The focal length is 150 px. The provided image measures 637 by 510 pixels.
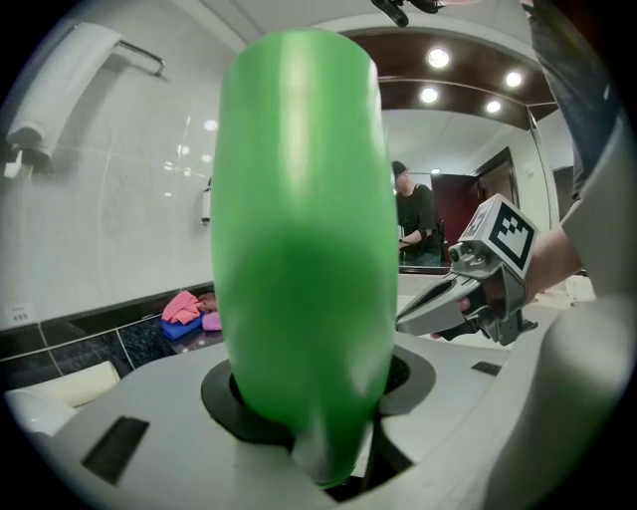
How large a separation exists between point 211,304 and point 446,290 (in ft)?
1.929

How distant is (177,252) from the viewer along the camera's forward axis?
394 mm

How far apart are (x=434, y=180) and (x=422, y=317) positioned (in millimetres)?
2316

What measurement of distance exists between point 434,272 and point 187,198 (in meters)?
1.034

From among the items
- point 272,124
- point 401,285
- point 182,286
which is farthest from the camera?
point 401,285

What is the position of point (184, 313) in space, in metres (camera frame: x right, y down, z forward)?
(-0.392, 0.190, 0.338)

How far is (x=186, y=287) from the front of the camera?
42.0 cm

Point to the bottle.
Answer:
(300,240)

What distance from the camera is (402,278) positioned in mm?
599

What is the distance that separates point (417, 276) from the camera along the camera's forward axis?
0.581m

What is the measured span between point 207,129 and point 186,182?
25.3 cm

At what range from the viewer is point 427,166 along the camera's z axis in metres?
1.679

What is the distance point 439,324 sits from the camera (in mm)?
112

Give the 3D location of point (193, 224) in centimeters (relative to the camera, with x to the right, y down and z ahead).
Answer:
(-44.2, -9.0, 44.5)

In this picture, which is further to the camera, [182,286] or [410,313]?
[182,286]

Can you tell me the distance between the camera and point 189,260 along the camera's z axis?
1.428 feet

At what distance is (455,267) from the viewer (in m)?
0.150

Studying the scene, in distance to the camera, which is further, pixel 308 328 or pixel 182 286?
pixel 182 286
